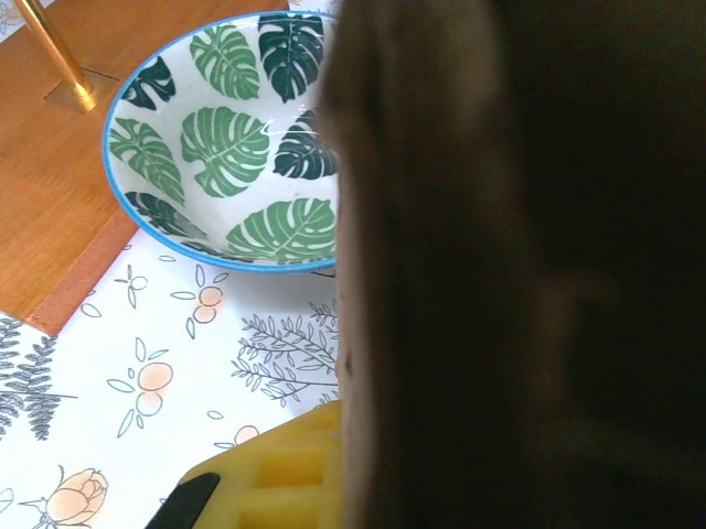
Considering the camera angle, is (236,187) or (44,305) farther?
(236,187)

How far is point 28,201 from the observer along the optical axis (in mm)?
177

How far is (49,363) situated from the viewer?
164 mm

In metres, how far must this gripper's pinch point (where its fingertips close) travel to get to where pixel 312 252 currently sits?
0.093

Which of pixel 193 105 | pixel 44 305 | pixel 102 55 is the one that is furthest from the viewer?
pixel 102 55

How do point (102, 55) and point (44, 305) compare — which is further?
point (102, 55)

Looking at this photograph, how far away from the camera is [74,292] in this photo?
0.555 feet

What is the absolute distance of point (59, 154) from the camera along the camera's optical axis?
18.8cm

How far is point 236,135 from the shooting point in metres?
0.196

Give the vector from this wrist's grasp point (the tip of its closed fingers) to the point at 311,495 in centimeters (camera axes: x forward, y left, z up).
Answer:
(-3.5, 0.8, 0.3)

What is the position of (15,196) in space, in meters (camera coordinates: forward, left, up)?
(0.177, 0.142, 0.029)

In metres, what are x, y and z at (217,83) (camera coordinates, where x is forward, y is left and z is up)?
(0.182, 0.059, 0.078)

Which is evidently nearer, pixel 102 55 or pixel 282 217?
pixel 282 217

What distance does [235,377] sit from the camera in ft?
0.536

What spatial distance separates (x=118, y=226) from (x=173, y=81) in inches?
2.52

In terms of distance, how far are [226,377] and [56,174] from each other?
116mm

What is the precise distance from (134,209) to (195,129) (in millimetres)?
65

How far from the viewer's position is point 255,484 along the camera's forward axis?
0.063 meters

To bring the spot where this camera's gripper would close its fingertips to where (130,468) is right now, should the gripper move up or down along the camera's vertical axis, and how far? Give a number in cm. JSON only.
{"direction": "down", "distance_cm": 3.7}

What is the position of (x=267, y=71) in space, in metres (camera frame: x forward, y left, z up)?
(0.189, 0.039, 0.086)

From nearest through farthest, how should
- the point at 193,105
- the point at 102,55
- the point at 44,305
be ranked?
1. the point at 44,305
2. the point at 193,105
3. the point at 102,55

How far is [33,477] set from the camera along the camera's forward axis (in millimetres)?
146

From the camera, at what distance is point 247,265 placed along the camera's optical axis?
0.408ft

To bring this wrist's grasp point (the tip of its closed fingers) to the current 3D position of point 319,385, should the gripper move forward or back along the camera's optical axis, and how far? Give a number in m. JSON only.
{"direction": "forward", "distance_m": 0.069}

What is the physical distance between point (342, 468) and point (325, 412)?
20 millimetres

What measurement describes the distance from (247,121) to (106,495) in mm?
157
